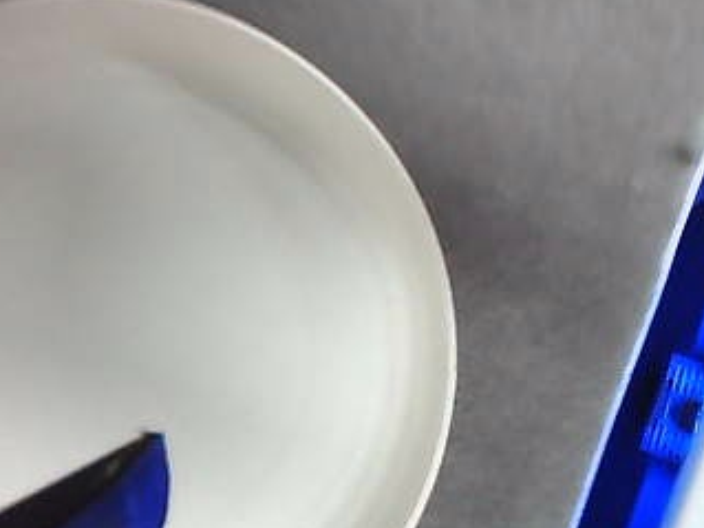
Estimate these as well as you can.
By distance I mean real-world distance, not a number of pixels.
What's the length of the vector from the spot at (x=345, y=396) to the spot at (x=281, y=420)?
~0.020 m

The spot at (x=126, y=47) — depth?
~0.297 m

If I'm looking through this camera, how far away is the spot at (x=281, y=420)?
~0.297 m

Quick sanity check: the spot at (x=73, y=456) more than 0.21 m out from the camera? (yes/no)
yes

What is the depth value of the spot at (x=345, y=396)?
~0.293 m

